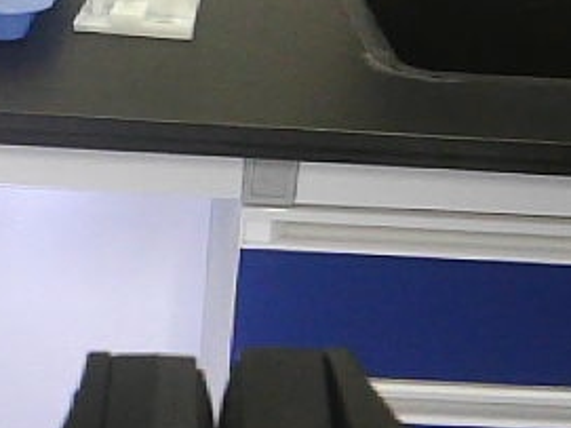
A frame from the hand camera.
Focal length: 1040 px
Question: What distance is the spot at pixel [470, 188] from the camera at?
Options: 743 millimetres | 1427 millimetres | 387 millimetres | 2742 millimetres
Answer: 743 millimetres

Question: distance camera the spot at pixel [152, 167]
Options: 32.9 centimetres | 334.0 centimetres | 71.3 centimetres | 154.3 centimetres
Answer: 71.3 centimetres

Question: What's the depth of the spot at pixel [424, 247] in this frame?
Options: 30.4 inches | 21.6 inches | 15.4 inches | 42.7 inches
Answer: 30.4 inches

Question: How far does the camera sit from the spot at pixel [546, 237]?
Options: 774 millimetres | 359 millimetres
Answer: 774 millimetres

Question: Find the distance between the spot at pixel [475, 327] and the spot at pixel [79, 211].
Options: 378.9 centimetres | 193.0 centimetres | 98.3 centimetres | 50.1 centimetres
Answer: 50.1 centimetres

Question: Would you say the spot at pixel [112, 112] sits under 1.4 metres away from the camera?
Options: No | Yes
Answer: Yes

